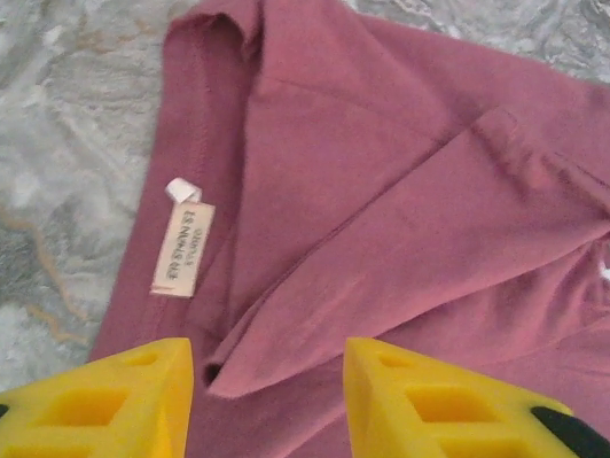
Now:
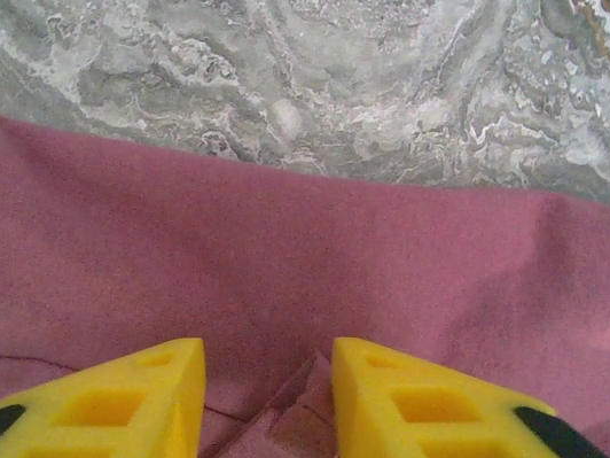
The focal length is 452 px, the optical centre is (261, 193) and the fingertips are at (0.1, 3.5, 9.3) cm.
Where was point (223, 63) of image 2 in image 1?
[423, 5]
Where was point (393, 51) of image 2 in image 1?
[506, 14]
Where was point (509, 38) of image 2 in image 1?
[564, 18]
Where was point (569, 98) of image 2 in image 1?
[598, 50]
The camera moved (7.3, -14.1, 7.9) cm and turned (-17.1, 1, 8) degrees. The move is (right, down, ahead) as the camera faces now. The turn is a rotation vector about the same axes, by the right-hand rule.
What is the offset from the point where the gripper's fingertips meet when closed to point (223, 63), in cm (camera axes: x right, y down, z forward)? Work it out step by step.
Match in image 1: (423, 5)
Lens distortion: small
Corrected for the turn = (423, 5) rotated by (17.1, -1, -8) degrees = (403, -207)
Shift in y = -207 - 63 = -270 px
Pixels from centre = -207 - 193 = -400 px
Depth = (focal length * move down - pixels from centre * move ahead) / shift = (452 * (-14.1) - (-400) * 7.9) / (-270) = (-6373.2 - (-3160)) / (-270) = -3213.2 / (-270) = 11.9 cm
Right of the camera = (x - centre x) * depth / focal length = (223 - 261) * 11.9 / 452 = -1.0 cm
Down from the camera = (y - centre y) * depth / focal length = (63 - 193) * 11.9 / 452 = -3.4 cm
From the fingertips = (right, down, depth) - fingertips = (-1.0, -3.4, 11.9) - (0.1, 3.5, 9.3) = (-1.1, -6.9, 2.6) cm
Between the fingers? no
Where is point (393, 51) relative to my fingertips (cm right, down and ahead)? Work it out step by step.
Match in image 1: (506, 14)
Lens distortion: small
Corrected for the turn = (506, 14) rotated by (17.1, -1, -8) degrees = (502, -208)
Shift in y = -208 - 51 = -259 px
Pixels from centre = -208 - 193 = -401 px
Depth = (focal length * move down - pixels from centre * move ahead) / shift = (452 * (-14.1) - (-401) * 7.9) / (-259) = (-6373.2 - (-3167.9)) / (-259) = -3205.3 / (-259) = 12.4 cm
Right of the camera = (x - centre x) * depth / focal length = (393 - 261) * 12.4 / 452 = 3.6 cm
Down from the camera = (y - centre y) * depth / focal length = (51 - 193) * 12.4 / 452 = -3.9 cm
From the fingertips = (right, down, depth) - fingertips = (3.6, -3.9, 12.4) - (0.1, 3.5, 9.3) = (3.5, -7.4, 3.1) cm
Between the fingers? no
